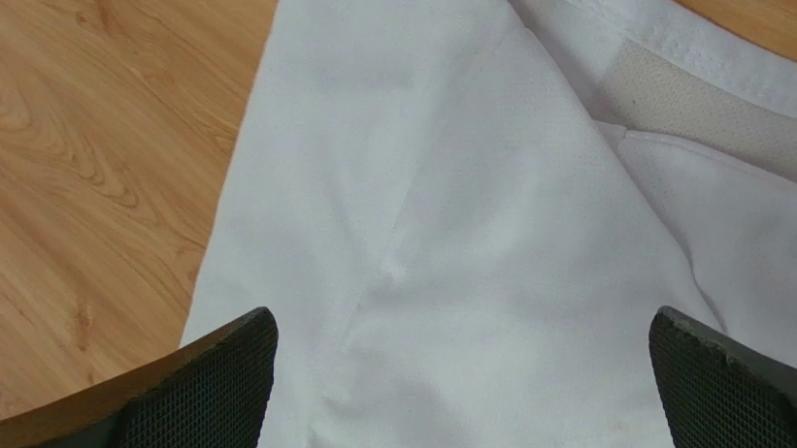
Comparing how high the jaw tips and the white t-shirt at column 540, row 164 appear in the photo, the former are lower.
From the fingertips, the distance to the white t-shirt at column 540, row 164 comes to 6.7 centimetres.
